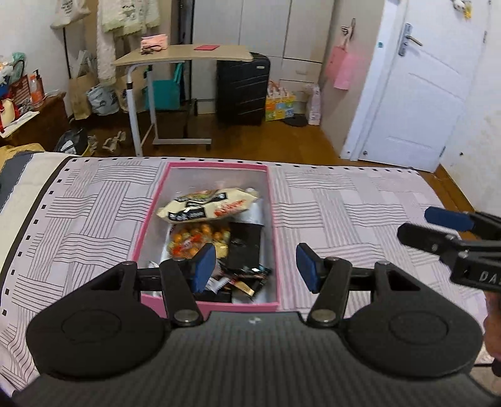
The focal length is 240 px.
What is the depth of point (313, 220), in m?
0.51
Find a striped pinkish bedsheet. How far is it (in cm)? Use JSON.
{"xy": [360, 219], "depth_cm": 52.4}
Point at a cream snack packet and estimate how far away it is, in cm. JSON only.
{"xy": [208, 205], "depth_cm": 38.0}
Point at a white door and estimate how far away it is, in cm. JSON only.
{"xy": [423, 94], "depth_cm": 115.3}
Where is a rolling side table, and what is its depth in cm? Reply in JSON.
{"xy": [185, 55], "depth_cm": 81.5}
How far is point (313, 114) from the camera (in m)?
1.81
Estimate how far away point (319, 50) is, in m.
1.56
